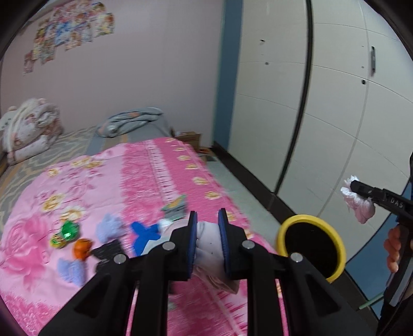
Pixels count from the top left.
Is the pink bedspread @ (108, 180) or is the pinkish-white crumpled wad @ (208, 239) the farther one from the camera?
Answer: the pink bedspread
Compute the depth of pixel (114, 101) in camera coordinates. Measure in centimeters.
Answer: 129.7 centimeters
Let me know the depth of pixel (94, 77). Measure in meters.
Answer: 1.052 meters
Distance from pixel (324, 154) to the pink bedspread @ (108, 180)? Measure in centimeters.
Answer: 103.7 centimeters
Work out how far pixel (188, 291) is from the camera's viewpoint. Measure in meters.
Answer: 0.229 meters
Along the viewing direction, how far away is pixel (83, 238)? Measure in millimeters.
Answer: 271 millimeters
